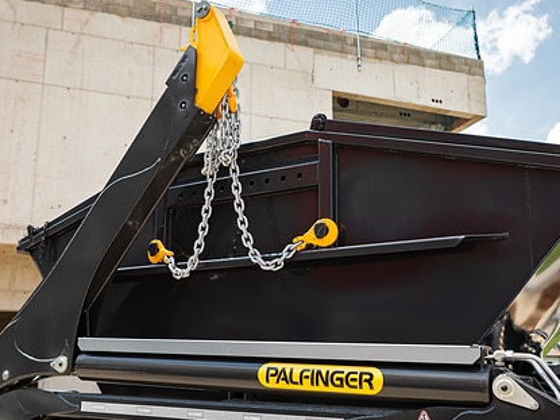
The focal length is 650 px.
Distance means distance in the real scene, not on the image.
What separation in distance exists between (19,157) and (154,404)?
11.2 metres

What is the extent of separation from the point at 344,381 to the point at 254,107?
1270 centimetres

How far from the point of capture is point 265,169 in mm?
3371

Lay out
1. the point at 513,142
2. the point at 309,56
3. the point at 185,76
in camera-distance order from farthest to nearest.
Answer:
the point at 309,56 > the point at 185,76 > the point at 513,142

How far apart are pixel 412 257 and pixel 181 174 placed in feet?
4.81

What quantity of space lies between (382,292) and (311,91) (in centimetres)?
1304

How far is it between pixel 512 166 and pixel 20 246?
3.29m

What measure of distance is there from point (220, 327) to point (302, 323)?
1.58ft

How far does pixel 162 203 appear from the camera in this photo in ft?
12.2

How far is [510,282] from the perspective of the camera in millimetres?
2708

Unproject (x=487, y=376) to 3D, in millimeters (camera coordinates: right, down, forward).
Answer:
(771, 617, 2387)

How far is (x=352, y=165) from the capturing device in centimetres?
314

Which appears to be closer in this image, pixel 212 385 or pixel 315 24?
pixel 212 385

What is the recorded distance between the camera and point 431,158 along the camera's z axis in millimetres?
2981

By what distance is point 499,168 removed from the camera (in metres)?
2.83

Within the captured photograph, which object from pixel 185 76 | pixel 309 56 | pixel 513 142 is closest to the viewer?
pixel 513 142

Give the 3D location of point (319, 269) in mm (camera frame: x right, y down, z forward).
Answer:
(187, 286, 3090)

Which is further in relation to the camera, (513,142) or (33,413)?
(33,413)

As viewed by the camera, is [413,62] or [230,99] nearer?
[230,99]

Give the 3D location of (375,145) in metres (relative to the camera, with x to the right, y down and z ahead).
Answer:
(0.45, -0.30, 3.08)

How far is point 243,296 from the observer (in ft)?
10.8

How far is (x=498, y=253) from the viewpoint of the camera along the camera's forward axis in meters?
2.75

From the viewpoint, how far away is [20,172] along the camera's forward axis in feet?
42.6
